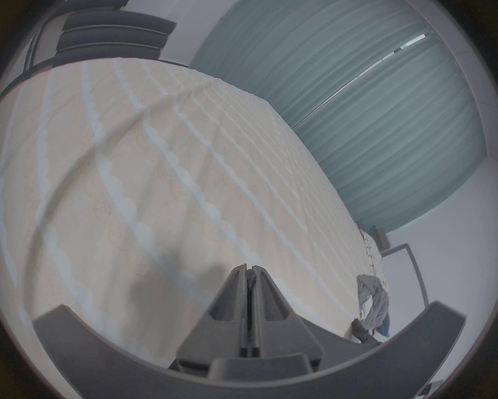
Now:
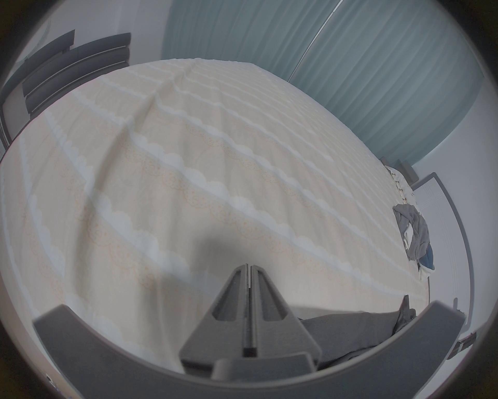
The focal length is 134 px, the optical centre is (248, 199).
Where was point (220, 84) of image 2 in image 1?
[223, 117]
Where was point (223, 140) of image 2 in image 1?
[192, 194]
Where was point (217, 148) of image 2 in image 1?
[181, 204]
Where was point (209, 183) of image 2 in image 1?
[157, 248]
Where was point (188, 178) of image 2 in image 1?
[136, 237]
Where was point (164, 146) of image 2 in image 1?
[124, 185]
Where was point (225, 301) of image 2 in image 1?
on the gripper
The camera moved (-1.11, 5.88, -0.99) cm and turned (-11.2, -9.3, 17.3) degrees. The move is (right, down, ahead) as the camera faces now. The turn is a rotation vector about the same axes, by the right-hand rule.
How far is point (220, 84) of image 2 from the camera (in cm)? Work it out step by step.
Same point in image 1: (223, 117)
Lens distortion: too large to triangulate
Estimated depth ≈ 27.9 cm
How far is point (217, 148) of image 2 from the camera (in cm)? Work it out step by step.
Same point in image 1: (181, 204)
Lens distortion: small
With the camera's turn undone = (181, 204) rotated by (11.2, 9.3, -17.3) degrees = (207, 194)
Shift in y = 194 − 148 = 46 px
Pixels from centre = 194 − 199 = -5 px
Depth = (focal length × move down − pixels from centre × move ahead) ÷ shift = (134 × 5.88 − (-5) × (-0.99)) ÷ 46 = (787.92 − 4.95) ÷ 46 = 782.97 ÷ 46 = 17.0 cm
